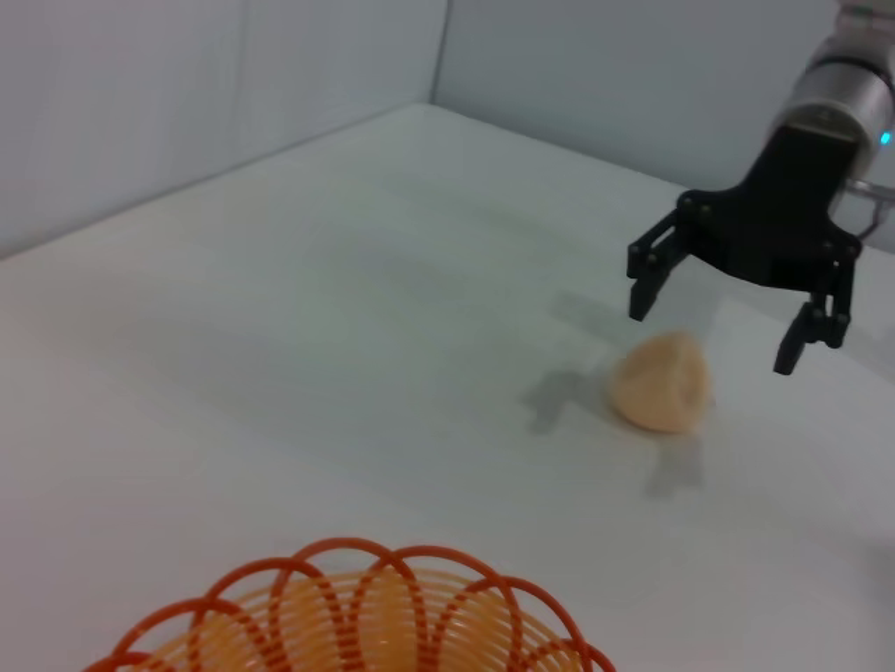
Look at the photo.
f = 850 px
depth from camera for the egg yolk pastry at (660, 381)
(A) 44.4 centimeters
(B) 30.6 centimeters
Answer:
(A) 44.4 centimeters
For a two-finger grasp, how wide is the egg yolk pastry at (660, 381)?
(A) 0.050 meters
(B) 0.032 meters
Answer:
(A) 0.050 meters
